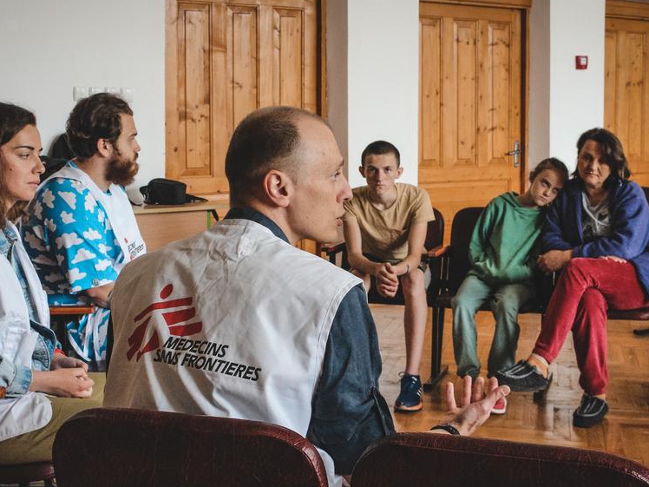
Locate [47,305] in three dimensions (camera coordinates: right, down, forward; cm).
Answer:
(-74, 16, 246)

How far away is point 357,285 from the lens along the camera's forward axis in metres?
1.41

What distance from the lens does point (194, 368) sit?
1388mm

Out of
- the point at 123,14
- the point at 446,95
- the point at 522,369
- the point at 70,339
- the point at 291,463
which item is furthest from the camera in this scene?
the point at 446,95

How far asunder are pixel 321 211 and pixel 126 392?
0.46 meters

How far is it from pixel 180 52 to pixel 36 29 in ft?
3.45

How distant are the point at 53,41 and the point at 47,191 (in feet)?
9.98

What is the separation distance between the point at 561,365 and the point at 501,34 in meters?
3.95

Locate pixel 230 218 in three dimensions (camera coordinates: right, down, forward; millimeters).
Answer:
(-162, -43, 1603)

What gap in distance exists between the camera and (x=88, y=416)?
4.00ft

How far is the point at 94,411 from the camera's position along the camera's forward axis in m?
1.23

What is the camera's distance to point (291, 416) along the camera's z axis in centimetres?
138

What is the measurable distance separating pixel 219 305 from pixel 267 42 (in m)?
5.37

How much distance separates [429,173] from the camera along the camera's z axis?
24.5ft

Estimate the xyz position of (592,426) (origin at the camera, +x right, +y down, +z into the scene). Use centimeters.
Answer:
(106, 72, 372)

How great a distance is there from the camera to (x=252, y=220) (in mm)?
1586

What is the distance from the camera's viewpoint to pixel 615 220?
401 centimetres

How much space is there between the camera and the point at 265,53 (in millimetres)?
6559

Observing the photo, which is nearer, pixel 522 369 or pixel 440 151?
pixel 522 369

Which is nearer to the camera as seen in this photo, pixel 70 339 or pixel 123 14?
pixel 70 339

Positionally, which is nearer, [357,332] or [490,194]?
[357,332]

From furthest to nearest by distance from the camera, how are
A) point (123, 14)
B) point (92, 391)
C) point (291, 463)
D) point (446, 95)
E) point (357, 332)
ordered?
point (446, 95) → point (123, 14) → point (92, 391) → point (357, 332) → point (291, 463)

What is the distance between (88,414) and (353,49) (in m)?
5.72
